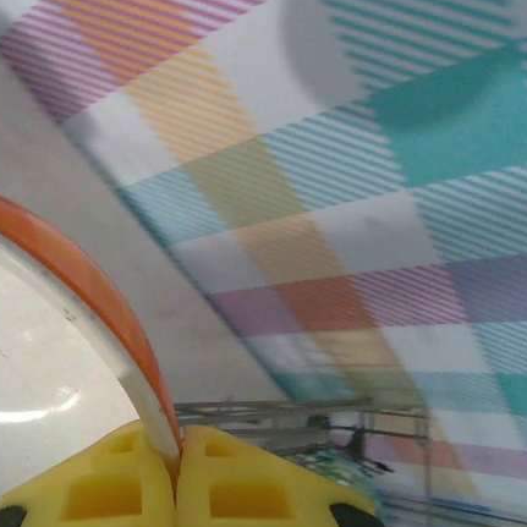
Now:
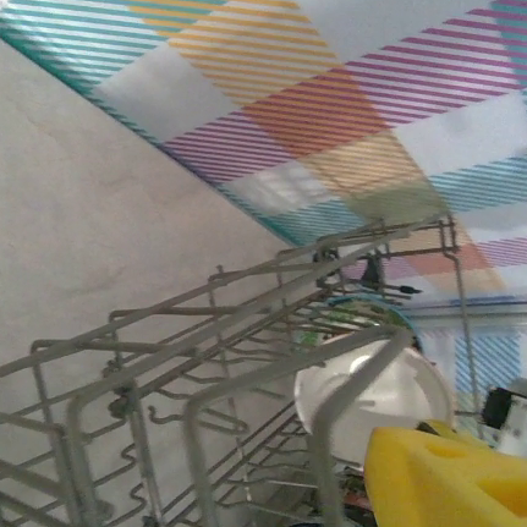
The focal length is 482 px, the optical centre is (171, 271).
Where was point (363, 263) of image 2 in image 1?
[350, 433]
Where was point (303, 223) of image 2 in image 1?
[304, 385]
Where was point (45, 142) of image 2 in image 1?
[129, 274]
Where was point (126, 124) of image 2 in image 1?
[185, 274]
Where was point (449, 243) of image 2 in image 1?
[423, 434]
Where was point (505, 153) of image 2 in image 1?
[466, 368]
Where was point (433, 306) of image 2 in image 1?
[416, 500]
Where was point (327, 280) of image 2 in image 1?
[315, 440]
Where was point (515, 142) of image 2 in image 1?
[472, 361]
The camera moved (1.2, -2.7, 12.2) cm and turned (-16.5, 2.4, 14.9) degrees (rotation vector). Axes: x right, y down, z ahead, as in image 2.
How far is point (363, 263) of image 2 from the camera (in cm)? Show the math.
Match in image 1: (350, 433)
Lens distortion: small
Corrected for the turn = (350, 433) rotated by (16.5, -2.4, -14.9) degrees = (337, 243)
Parallax in x = 337 − 363 = -26 px
Pixels from centre = 337 − 171 = 166 px
Depth = (focal length × move right − pixels from centre × move ahead) / parallax = (482 × 1.2 − 166 × 12.2) / (-26) = (578.4 − 2025.2) / (-26) = -1446.8 / (-26) = 55.6 cm
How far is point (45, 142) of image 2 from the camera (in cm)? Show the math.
Match in image 1: (129, 274)
Lens distortion: small
Corrected for the turn = (129, 274) rotated by (16.5, -2.4, -14.9) degrees = (90, 147)
Parallax in x = 90 − 45 = 45 px
Pixels from centre = 90 − 171 = -81 px
Depth = (focal length × move right − pixels from centre × move ahead) / parallax = (482 × 1.2 − (-81) × 12.2) / 45 = (578.4 − (-988.2)) / 45 = 1566.6 / 45 = 34.8 cm
